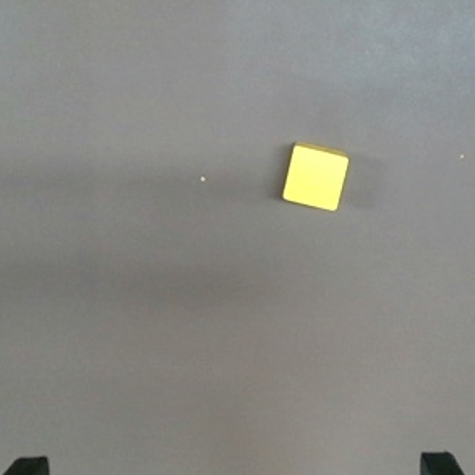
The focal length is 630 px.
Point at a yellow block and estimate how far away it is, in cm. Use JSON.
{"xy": [315, 179], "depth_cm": 55.3}
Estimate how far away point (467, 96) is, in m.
0.573
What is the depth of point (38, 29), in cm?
58.2
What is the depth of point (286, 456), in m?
0.675
